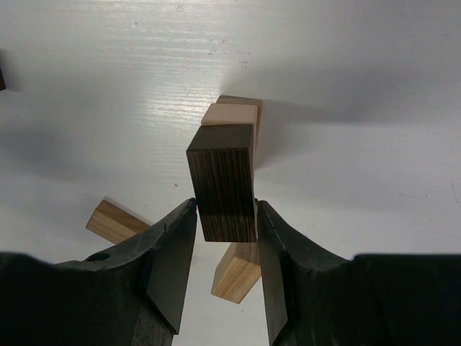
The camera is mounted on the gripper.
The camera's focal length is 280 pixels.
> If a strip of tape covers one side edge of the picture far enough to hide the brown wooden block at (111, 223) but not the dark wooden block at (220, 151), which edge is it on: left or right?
left
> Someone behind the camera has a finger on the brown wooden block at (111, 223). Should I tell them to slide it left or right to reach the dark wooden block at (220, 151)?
right
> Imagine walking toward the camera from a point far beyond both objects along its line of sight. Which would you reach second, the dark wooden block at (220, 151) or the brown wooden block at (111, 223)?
the dark wooden block
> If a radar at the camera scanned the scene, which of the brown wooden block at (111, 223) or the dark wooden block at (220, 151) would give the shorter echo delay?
the dark wooden block
